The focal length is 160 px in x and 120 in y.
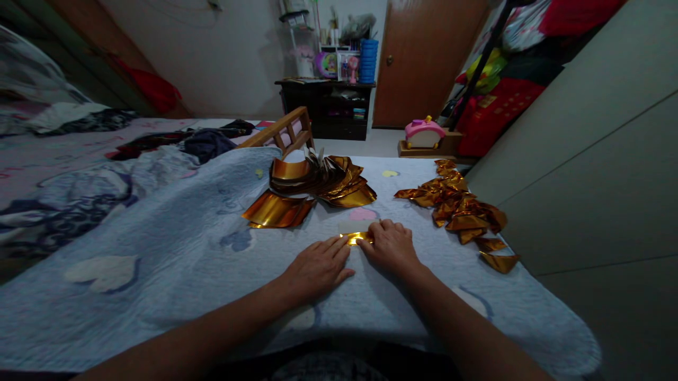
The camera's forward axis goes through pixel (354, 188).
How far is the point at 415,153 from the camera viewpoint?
1.197m

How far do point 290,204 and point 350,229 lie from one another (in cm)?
17.1

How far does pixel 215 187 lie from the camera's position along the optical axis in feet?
1.431

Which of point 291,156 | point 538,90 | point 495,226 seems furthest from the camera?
point 538,90

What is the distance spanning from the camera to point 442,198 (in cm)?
42.9

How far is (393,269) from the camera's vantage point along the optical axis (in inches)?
10.83

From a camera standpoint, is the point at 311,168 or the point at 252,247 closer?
the point at 252,247

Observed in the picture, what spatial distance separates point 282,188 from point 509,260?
0.562 metres

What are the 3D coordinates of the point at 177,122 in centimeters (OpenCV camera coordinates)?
(-119.9, -59.2, 111.7)

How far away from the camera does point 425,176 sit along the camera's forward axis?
0.555m

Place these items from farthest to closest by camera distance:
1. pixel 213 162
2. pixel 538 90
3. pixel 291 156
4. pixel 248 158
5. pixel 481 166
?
pixel 481 166, pixel 538 90, pixel 291 156, pixel 248 158, pixel 213 162

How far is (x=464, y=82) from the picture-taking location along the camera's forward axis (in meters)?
1.383

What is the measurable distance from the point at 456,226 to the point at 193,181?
62.1cm

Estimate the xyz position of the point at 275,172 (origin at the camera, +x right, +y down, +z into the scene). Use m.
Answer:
(-0.206, -0.055, 0.438)

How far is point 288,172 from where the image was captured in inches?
17.41

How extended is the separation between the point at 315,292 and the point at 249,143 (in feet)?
1.949

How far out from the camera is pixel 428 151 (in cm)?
115.4

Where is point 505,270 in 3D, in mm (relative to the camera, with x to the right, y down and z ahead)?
(293, 211, 315)

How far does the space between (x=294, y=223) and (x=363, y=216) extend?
0.168m

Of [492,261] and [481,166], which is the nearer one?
[492,261]

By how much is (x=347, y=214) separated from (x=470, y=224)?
0.911ft

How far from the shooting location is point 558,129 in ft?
2.483

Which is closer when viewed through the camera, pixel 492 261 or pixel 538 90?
pixel 492 261
